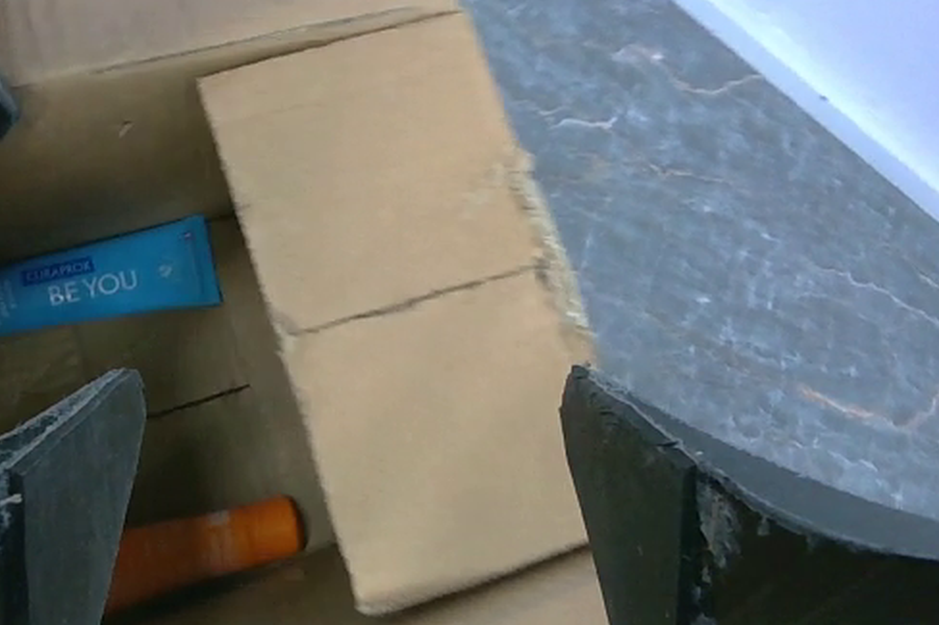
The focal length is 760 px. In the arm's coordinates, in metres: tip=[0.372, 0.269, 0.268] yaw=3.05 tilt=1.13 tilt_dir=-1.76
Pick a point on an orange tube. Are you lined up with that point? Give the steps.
Orange tube: at (183, 552)
Going straight down, the gripper lands at: (307, 416)
Gap right in the image ≈ -0.036 m
Gap up in the image ≈ -0.048 m
Image right, in the arm's axes = (cos(yaw), sin(yaw)) = (cos(3.05), sin(3.05)) = (-0.996, 0.091)
Image up, in the arm's axes = (-sin(yaw), cos(yaw)) = (-0.091, -0.996)
Move = gap right × image right + gap up × image up = -0.036 × (-0.996, 0.091) + (-0.048) × (-0.091, -0.996) = (0.040, 0.045) m
Goal = tip + move = (0.372, 0.269) + (0.040, 0.045) = (0.412, 0.314) m
Distance to move = √(0.040² + 0.045²) = 0.060 m
Lined up (within 0.02 m)? 0.060 ≥ 0.02, so no
